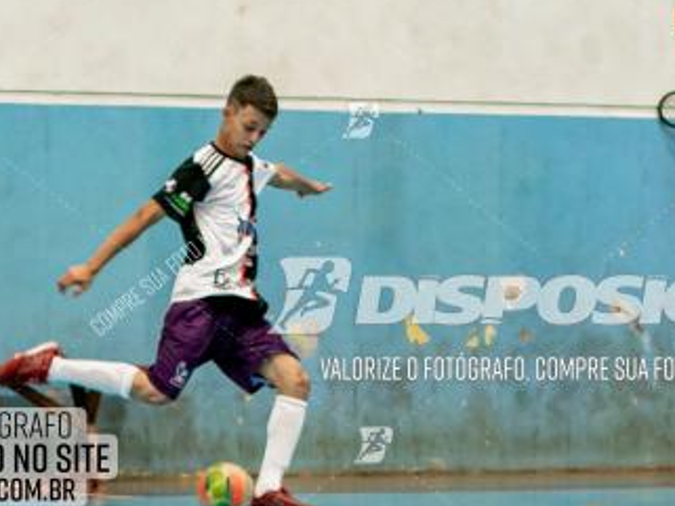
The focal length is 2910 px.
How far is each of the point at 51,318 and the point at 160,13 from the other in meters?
2.24

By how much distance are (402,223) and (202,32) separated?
2.01 metres

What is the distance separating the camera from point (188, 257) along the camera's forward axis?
15.8 meters

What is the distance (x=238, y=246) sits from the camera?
15803mm

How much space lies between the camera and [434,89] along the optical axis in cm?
2112

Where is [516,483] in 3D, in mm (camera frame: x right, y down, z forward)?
(1259, 1634, 20489)

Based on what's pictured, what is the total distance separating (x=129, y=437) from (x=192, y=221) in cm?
482

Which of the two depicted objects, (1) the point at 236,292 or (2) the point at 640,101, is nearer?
(1) the point at 236,292

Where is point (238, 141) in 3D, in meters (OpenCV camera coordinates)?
(-0.53, -0.60, 15.87)

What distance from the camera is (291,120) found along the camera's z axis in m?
20.8

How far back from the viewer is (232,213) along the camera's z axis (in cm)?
1583

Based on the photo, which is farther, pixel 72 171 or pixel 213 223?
pixel 72 171

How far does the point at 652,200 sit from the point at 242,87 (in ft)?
22.0

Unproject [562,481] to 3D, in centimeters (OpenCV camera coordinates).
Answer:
(161, 164, 2074)

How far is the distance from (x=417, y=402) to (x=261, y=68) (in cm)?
265

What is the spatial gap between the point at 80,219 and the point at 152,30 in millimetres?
1402

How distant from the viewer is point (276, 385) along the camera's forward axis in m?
15.7

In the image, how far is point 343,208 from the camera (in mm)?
20924

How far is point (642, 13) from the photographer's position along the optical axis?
2164cm

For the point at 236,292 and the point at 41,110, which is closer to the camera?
the point at 236,292

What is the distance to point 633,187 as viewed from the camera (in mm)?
21697
